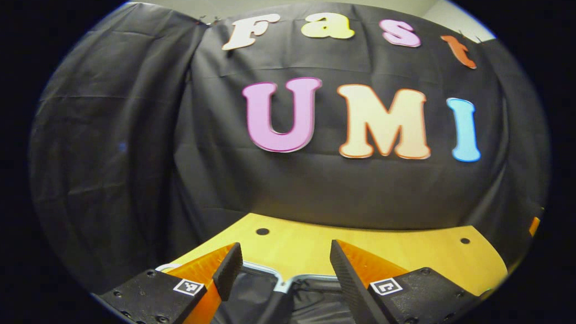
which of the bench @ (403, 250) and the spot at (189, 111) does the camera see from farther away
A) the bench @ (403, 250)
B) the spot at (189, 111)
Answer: B
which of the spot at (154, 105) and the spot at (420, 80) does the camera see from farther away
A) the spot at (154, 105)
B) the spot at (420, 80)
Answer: A
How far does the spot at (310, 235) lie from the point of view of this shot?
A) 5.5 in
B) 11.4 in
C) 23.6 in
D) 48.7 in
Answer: C
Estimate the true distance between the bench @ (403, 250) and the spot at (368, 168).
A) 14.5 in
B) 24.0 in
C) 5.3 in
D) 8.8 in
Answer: A
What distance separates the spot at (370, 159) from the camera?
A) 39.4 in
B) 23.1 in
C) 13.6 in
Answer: B
